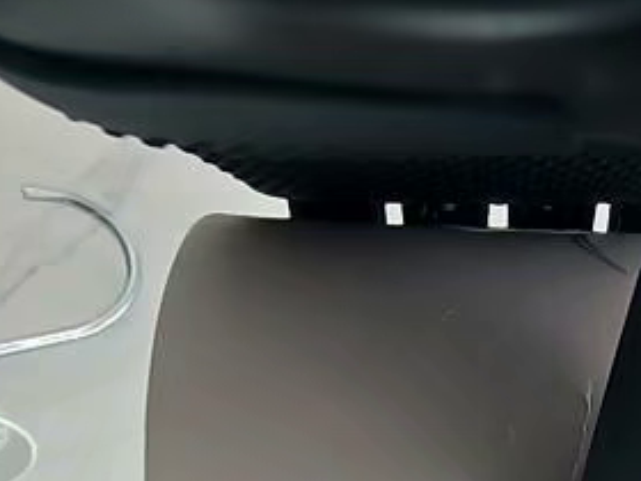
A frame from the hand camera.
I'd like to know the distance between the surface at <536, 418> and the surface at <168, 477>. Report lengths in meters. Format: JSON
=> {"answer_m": 0.047}
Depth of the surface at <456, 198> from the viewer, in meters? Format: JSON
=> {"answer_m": 0.093}
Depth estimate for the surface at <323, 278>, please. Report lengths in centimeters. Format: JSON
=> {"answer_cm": 9.9}
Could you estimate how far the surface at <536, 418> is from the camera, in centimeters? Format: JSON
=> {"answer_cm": 8.4}
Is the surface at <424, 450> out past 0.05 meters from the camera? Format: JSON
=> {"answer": true}
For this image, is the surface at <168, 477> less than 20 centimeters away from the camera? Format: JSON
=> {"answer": true}
